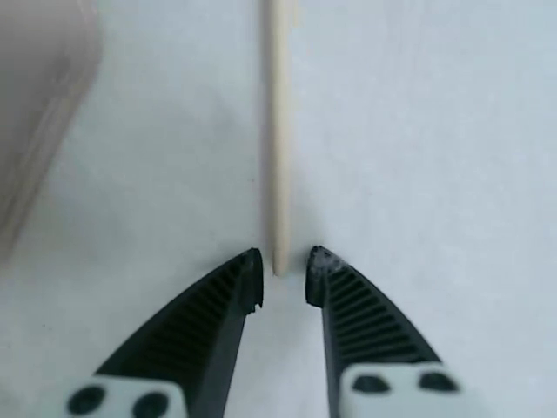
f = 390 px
> dist the loose chopstick seen at 278,131 to the spot at 523,248?
0.097 m
> Relative to the camera, is the spot at 65,392 nearer than the spot at 511,50?
yes
> What distance separates the spot at 243,89 from the spot at 186,91?
0.017 m
> Range to the loose chopstick seen at 278,131?
0.126 m
